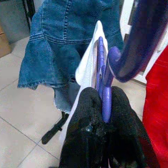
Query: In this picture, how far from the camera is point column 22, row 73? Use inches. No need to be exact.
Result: Its depth is about 14in.
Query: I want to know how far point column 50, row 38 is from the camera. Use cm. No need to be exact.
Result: 32cm from the camera.
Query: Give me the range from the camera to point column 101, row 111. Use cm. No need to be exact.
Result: 7cm or so.
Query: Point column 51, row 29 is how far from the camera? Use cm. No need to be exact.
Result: Roughly 31cm from the viewpoint.
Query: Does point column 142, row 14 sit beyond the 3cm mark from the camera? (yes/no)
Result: yes
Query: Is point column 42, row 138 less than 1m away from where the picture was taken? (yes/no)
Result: yes
